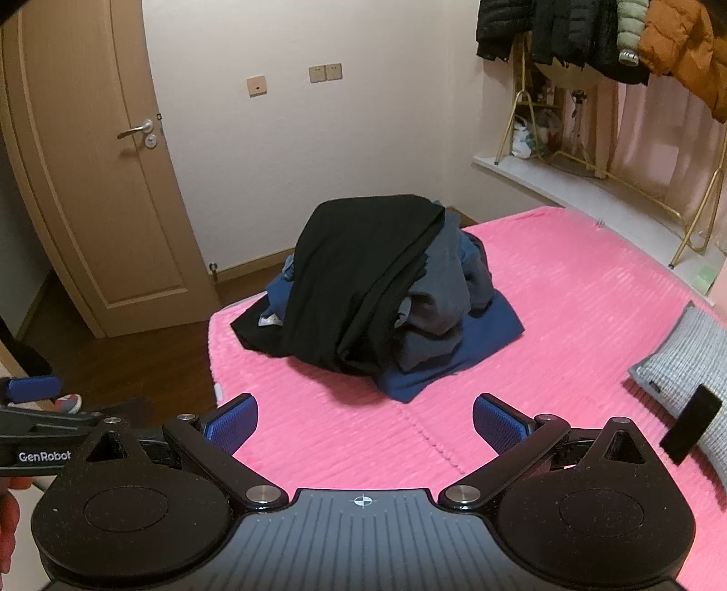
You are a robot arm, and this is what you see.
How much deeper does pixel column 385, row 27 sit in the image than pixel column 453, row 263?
Looks like 55.8 cm.

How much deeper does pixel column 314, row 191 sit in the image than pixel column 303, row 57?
Looks like 47.6 cm.

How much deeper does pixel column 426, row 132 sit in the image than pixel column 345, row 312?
Looks like 107.1 cm.

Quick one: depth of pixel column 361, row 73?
It's roughly 130.7 cm from the lens.

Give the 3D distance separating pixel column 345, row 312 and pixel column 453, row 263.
About 22.6 cm, straight-line.

